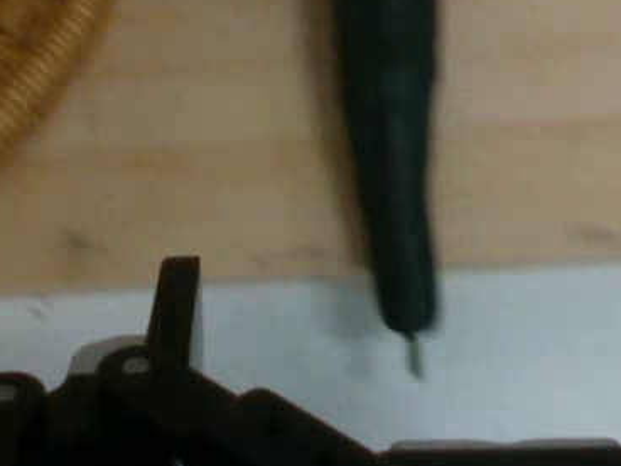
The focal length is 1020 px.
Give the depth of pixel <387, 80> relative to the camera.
12.2 inches
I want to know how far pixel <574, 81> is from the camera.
13.5 inches
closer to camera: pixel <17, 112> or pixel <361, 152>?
pixel <17, 112>
